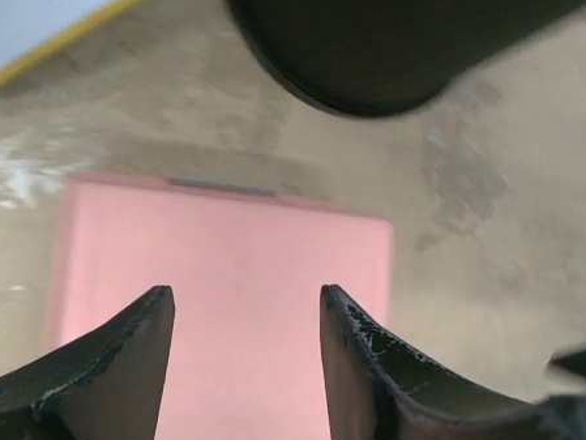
<question>Can you tell how much farther the camera is from pixel (185, 193) than from pixel (146, 315)? Give it in centimetres.</question>
<answer>16.0</answer>
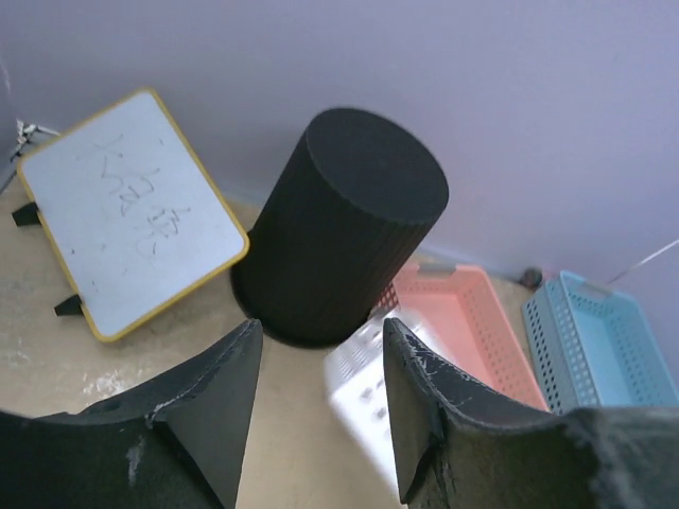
<question>Can you tell how much farther the camera is from pixel (193, 306) than from pixel (258, 347)? Give it in centimetres.</question>
<answer>43.5</answer>
